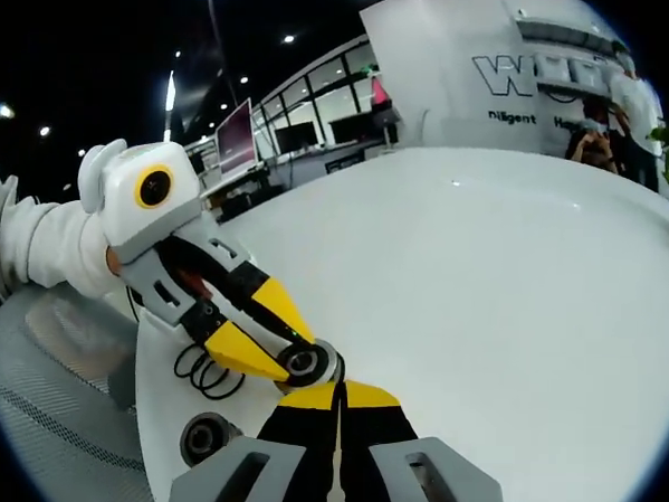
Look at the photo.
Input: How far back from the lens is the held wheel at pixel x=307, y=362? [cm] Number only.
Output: 12.4
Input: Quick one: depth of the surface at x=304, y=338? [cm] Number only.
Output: 13.2
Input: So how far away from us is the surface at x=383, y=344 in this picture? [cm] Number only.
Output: 14.5
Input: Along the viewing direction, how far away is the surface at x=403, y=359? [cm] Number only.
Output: 13.0
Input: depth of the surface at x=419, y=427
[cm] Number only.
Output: 8.9
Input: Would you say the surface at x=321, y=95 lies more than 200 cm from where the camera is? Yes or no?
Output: yes
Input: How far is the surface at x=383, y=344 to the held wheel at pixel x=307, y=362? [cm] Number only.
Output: 5.3
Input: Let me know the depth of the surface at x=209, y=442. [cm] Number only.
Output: 8.2
